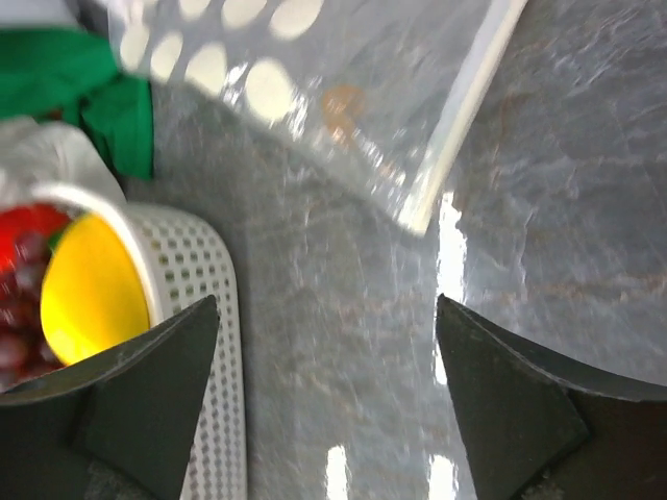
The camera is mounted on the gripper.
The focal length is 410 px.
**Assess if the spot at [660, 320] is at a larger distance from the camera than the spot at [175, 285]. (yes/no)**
No.

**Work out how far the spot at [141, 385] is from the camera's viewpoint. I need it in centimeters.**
8.8cm.

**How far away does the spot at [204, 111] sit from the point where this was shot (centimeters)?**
31.8cm.

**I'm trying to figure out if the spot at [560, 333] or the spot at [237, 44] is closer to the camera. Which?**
The spot at [560, 333].

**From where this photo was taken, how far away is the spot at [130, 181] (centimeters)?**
40.9cm.

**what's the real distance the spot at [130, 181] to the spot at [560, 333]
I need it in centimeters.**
39.5cm.

